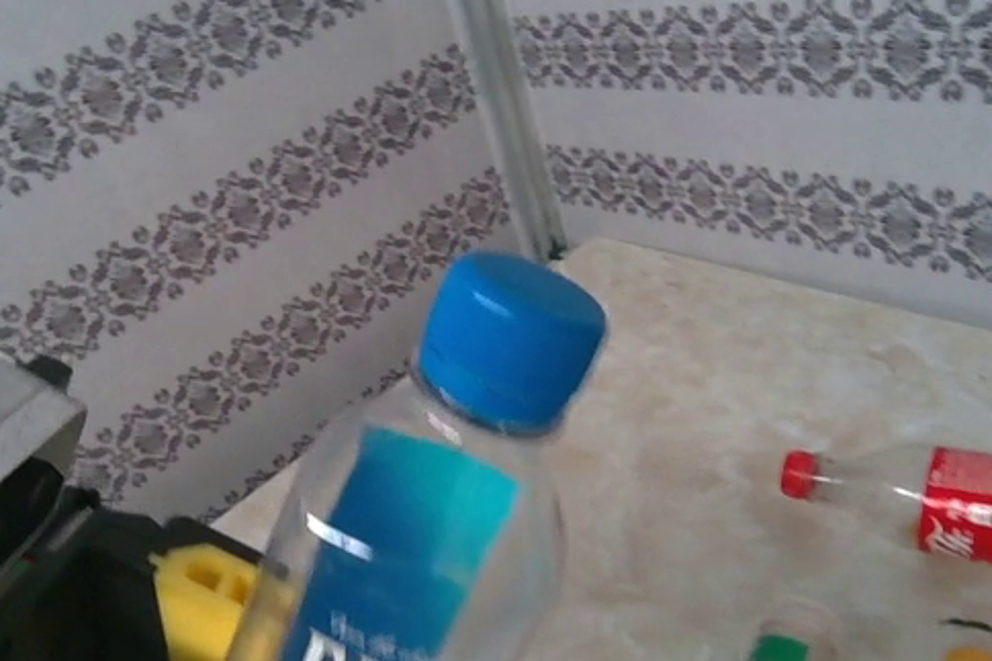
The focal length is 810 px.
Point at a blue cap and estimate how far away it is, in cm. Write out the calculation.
Pixel: (512, 332)
Edge pixels: (434, 304), (584, 379)
Size in the image = √((584 − 434)² + (379 − 304)²) = 168 px
Real size ≈ 2.9 cm
Distance from the camera = focal length × real size / size in the image = 810 × 2.9 / 168 = 14.0 cm
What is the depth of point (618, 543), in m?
0.56
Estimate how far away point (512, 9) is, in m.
0.77
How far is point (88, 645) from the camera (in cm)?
22.7
